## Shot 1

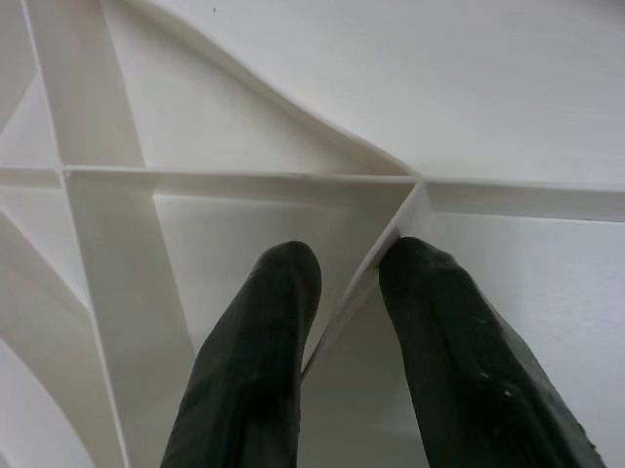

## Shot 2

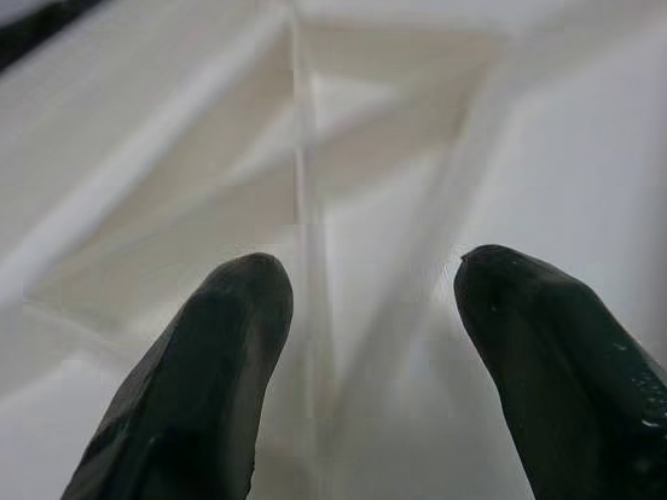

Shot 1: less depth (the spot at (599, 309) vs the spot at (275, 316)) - The spot at (275, 316).
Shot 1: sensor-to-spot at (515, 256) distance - 10.0 centimeters.
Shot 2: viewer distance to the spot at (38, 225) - 17.1 centimeters.
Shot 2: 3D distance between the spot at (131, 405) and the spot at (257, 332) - 2.2 centimeters.
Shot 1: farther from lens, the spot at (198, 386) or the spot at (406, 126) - The spot at (406, 126).
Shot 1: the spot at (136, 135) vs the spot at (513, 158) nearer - The spot at (513, 158).
